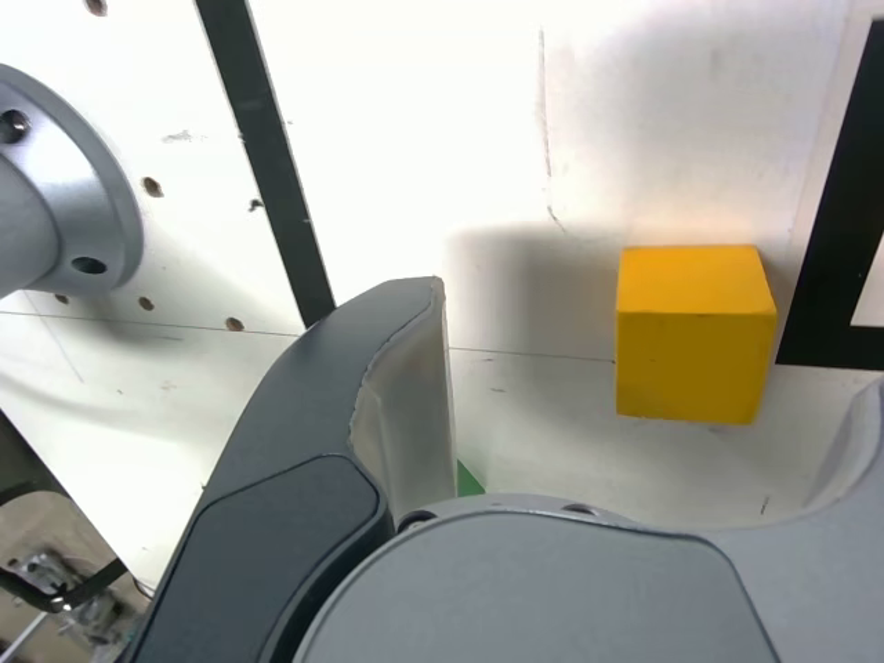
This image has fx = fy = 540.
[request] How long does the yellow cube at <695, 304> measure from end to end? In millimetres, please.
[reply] Probably 55 mm.
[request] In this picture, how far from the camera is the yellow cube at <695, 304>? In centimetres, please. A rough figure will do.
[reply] That's 15 cm.
